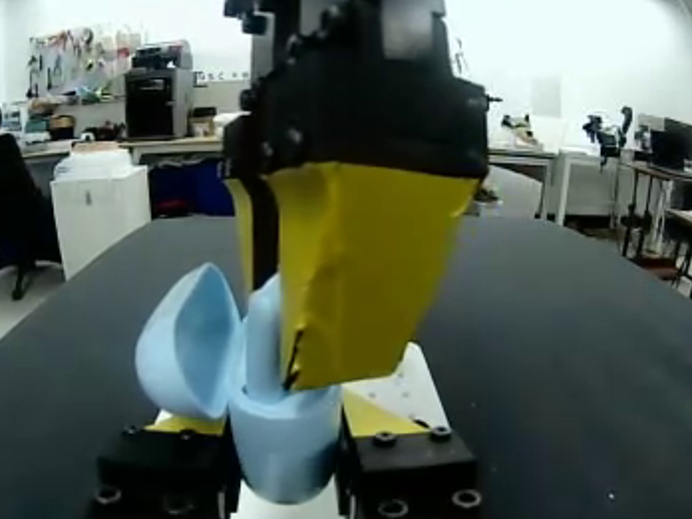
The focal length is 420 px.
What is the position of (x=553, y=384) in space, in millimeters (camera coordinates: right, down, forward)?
(147, 88, 259)

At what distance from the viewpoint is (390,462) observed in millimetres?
77

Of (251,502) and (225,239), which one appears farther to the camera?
(225,239)

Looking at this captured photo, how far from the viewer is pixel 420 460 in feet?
0.253

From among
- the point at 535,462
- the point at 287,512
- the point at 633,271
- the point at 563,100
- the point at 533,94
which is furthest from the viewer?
the point at 533,94

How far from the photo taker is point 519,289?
40.8cm

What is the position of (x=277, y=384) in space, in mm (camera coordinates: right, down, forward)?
(-13, 25, 79)

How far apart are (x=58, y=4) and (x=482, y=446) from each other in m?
3.934

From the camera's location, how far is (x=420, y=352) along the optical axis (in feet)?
0.924

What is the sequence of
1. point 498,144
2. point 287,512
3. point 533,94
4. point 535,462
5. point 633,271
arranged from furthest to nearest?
1. point 533,94
2. point 498,144
3. point 633,271
4. point 535,462
5. point 287,512

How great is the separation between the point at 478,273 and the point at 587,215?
3635 mm

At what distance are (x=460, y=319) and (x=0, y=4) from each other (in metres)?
4.237

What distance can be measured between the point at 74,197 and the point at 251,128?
2.199 meters

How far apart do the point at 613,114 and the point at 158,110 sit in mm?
3602

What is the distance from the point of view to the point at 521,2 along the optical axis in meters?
2.669

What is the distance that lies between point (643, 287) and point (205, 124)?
2644 mm

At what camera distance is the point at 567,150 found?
2499 millimetres

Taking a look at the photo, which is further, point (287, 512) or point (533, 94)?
point (533, 94)

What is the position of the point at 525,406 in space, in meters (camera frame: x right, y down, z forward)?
(0.117, 0.094, 0.240)

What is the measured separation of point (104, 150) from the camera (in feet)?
6.452

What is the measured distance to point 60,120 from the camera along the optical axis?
2588mm

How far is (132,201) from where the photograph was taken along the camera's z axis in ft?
6.469

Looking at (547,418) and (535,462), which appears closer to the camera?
(535,462)
